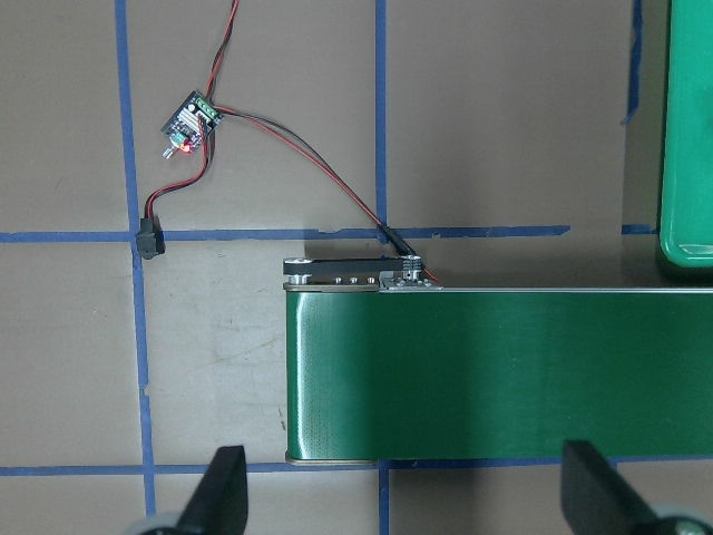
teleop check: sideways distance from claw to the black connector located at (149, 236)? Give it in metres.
For the black connector located at (149, 236): 0.211 metres left.
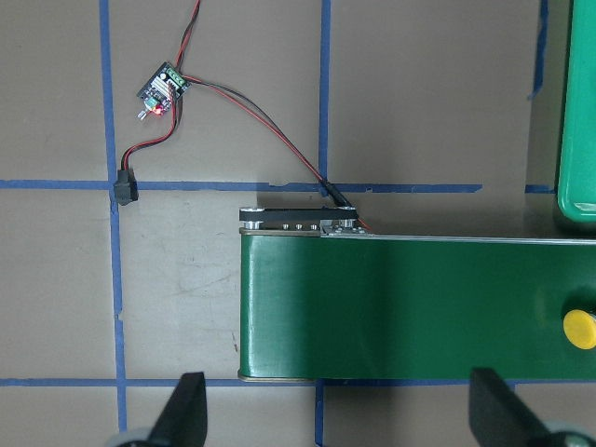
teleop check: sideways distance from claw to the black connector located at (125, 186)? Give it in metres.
For the black connector located at (125, 186): 0.207 metres left.
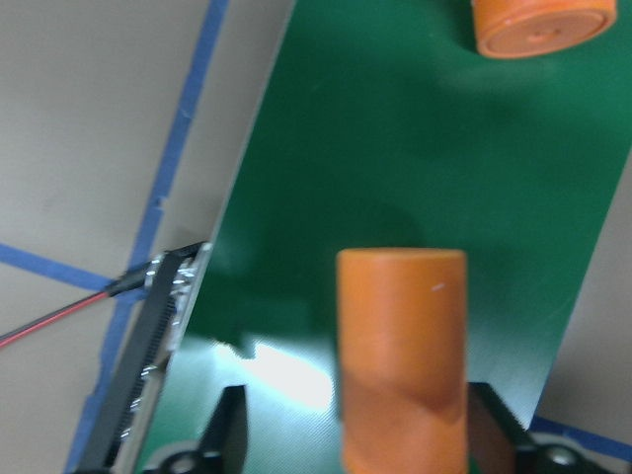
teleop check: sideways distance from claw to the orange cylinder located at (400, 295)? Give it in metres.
For the orange cylinder located at (400, 295): 0.014 metres right.
